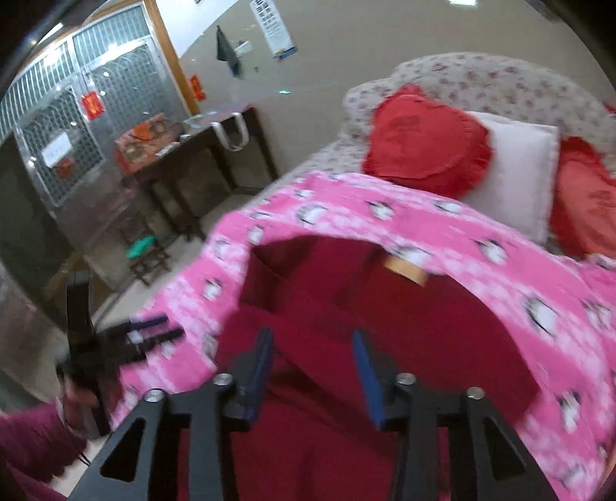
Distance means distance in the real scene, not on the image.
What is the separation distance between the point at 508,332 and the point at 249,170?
2.231 m

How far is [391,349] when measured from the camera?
21.9 cm

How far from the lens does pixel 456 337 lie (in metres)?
0.187

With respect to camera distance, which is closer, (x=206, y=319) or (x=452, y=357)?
(x=452, y=357)

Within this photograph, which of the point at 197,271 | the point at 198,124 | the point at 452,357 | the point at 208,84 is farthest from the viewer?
the point at 208,84

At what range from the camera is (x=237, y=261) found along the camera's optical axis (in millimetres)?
425

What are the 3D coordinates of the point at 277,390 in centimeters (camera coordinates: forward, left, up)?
(24.4, 3.6, -13.2)

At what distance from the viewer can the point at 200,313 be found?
37.8cm

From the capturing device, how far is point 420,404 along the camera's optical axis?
60 millimetres

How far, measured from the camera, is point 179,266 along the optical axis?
1.645 meters

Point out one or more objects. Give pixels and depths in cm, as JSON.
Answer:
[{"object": "sweater", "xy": [385, 328], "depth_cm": 23.3}]

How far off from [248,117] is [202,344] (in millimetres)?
1655

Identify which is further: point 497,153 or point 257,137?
point 257,137

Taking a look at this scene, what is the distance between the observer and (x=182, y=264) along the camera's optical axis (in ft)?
5.433

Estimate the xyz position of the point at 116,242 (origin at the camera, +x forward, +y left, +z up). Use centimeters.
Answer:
(167.1, 181.8, 28.9)

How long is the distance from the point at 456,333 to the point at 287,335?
18.4 cm

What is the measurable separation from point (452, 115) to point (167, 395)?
68.6cm

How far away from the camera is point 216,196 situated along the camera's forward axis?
7.570 ft
